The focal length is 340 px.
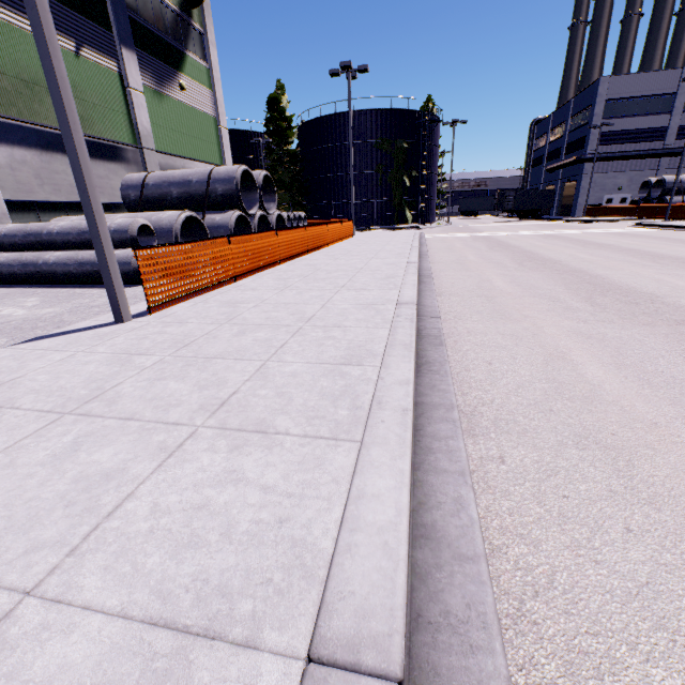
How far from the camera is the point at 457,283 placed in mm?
8609

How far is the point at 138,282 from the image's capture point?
9430mm

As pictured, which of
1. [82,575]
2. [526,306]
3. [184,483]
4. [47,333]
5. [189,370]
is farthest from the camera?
[526,306]

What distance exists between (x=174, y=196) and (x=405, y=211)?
32.4m

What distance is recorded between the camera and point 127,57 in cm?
1585

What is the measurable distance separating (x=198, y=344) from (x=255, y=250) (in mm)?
5688

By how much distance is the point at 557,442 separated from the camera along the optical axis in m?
2.67

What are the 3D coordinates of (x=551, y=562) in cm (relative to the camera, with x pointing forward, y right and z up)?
(178, 109, -114)

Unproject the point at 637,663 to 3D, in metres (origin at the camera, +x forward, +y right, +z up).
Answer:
(1.38, 1.18, -1.29)

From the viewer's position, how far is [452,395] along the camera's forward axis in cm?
328

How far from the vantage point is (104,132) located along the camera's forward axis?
15.0 metres

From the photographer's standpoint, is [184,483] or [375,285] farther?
[375,285]

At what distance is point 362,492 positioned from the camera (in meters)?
1.89

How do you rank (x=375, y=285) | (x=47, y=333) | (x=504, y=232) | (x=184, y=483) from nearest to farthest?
(x=184, y=483), (x=47, y=333), (x=375, y=285), (x=504, y=232)

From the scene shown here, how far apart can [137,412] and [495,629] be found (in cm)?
280

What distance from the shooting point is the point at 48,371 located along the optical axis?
3.72m

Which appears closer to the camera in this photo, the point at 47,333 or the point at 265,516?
the point at 265,516

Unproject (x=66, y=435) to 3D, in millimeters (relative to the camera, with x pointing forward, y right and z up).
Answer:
(2580, -2076, -697)

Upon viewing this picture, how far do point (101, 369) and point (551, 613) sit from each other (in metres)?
4.28

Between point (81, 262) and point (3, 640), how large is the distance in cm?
1070

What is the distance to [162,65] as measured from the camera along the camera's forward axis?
1822 cm

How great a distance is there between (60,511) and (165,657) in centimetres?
115

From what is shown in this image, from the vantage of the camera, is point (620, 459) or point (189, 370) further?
point (189, 370)
